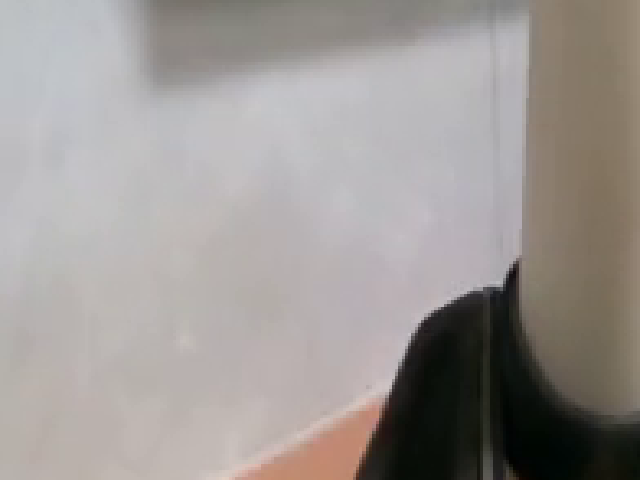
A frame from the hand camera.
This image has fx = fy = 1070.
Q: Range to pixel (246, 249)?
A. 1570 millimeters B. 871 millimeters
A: B
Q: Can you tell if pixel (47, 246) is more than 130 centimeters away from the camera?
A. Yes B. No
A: B
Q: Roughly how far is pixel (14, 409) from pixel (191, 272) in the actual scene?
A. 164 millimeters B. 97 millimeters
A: A
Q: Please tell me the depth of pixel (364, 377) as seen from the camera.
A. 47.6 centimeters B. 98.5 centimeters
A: B
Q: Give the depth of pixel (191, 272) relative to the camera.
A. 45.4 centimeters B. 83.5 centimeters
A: B
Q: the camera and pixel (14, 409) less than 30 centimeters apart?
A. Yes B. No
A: B
